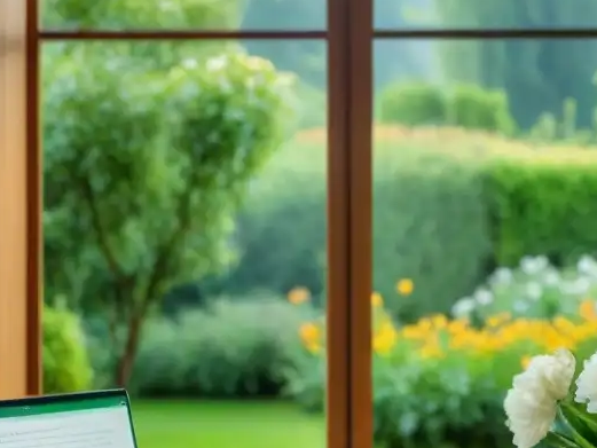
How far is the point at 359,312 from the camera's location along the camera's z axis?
2.82 metres

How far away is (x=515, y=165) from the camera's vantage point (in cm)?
287

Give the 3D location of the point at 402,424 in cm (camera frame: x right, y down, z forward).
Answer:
(25, 49, 286)

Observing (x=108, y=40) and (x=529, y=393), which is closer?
(x=529, y=393)

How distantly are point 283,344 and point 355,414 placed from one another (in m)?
0.25

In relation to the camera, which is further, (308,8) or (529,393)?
(308,8)

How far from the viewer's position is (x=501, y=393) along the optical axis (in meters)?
2.84

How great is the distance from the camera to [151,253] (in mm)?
2906

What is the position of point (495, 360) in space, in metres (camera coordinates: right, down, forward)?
(0.48, 0.33, 2.85)

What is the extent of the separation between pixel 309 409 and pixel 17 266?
0.78 metres

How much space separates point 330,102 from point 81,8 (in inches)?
25.6

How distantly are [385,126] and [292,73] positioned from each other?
0.26m

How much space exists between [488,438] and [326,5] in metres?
1.12

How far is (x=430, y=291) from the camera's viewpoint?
9.42 feet

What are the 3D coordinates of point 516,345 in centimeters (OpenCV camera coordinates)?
(53, 29, 285)

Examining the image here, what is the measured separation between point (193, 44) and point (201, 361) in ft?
2.54

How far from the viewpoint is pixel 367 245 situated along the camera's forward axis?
111 inches

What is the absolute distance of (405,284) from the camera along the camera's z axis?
287cm

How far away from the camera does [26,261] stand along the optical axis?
2908mm

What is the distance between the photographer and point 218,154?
291 cm
